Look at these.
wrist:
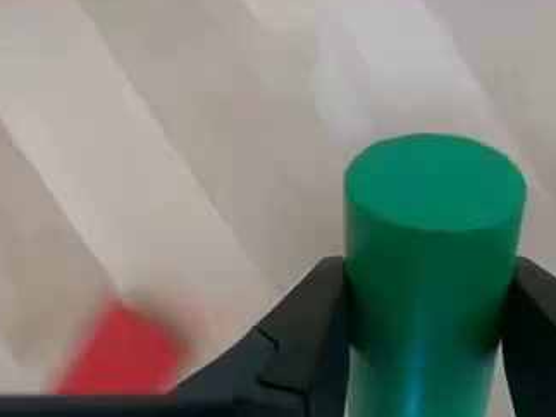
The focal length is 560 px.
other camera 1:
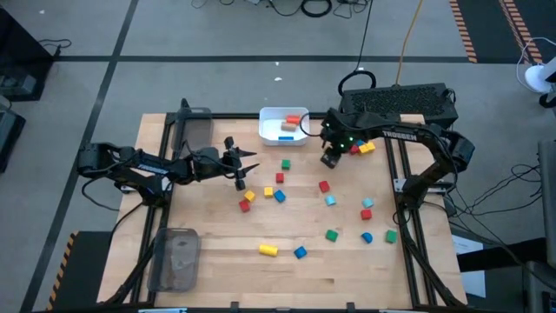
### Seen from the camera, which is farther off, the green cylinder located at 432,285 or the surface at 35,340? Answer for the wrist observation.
surface at 35,340

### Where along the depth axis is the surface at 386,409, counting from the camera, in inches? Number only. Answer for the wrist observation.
3.8

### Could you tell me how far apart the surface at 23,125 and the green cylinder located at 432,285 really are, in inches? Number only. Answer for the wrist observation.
6.9

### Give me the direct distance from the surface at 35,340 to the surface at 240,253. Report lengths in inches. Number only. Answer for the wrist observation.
3.3

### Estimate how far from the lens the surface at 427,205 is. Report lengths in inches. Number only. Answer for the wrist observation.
3.1

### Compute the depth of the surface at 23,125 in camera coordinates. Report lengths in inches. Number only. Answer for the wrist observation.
8.3

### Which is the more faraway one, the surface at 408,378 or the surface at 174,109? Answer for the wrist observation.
surface at 174,109

